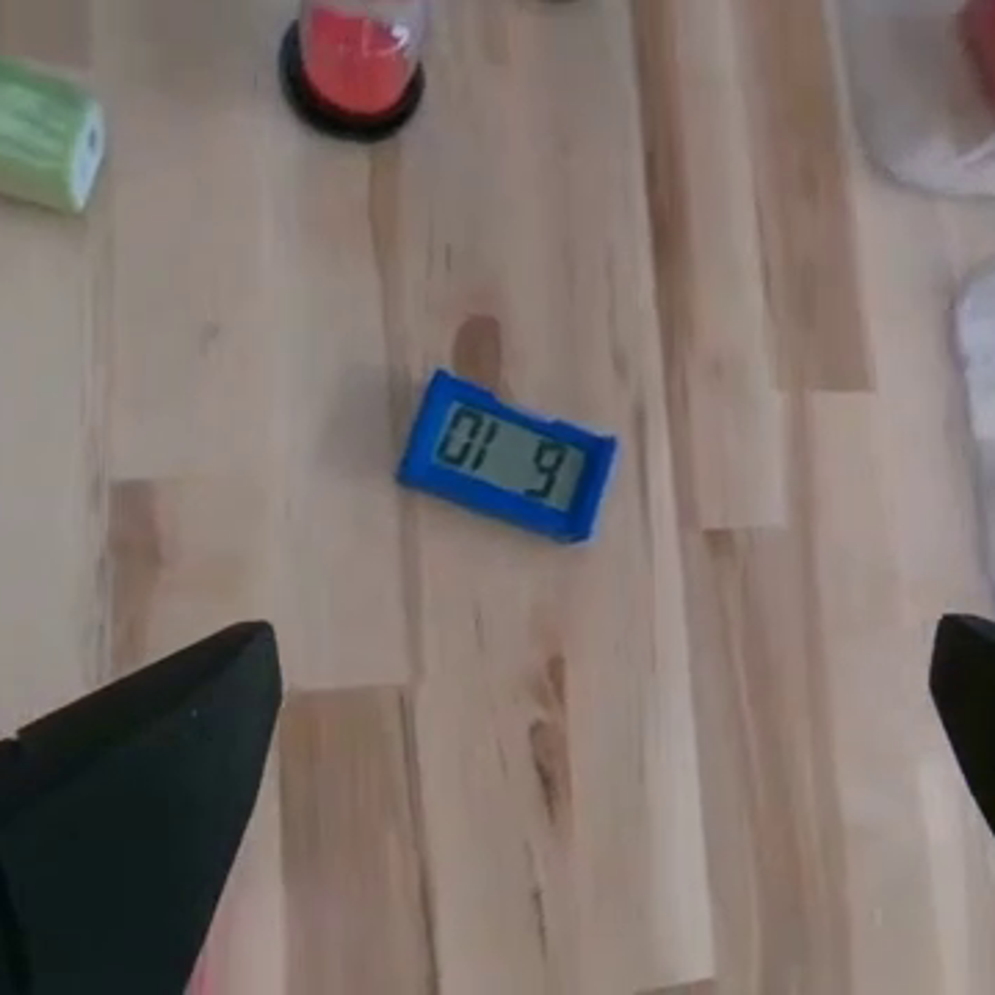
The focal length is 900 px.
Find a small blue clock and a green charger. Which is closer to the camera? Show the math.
Small blue clock: at (509, 457), depth ≈ 27.9 cm
Green charger: at (29, 128), depth ≈ 23.4 cm
Depths: 23.4 < 27.9
Closer: green charger
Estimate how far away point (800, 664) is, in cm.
31.2
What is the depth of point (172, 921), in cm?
8.1
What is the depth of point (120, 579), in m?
0.251
